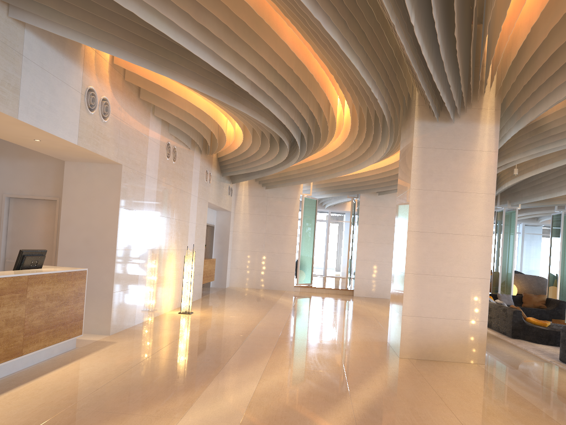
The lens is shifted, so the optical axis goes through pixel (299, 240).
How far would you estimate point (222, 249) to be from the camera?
16.7 metres

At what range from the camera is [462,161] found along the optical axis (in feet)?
23.8

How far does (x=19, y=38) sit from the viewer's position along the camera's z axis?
15.8ft

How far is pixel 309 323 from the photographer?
10.0m

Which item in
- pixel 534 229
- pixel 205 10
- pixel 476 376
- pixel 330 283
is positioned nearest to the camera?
pixel 205 10

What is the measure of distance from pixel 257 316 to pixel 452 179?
5.21 meters

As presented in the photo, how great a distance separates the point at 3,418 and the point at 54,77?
3621 millimetres

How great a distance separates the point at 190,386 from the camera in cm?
510

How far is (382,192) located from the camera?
1657 centimetres

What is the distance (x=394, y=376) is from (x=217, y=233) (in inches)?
453

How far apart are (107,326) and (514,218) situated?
47.1 ft

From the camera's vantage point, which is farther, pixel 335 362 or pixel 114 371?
pixel 335 362

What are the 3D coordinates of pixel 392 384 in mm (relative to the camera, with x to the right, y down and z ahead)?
(1078, 1676, 5733)

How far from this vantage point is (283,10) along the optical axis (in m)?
5.08

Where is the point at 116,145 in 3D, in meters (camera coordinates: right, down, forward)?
(-2.70, -1.40, 7.20)

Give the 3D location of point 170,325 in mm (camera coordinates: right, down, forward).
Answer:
(-2299, 1495, 8703)

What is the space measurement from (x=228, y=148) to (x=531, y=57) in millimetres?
8656

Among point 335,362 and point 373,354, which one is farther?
point 373,354

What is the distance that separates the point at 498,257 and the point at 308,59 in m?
13.1

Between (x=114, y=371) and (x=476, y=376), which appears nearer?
(x=114, y=371)

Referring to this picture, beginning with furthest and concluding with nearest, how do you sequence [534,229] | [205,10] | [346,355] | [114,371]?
[534,229] > [346,355] > [114,371] > [205,10]

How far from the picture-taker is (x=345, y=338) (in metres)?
8.56

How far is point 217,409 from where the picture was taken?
14.7ft
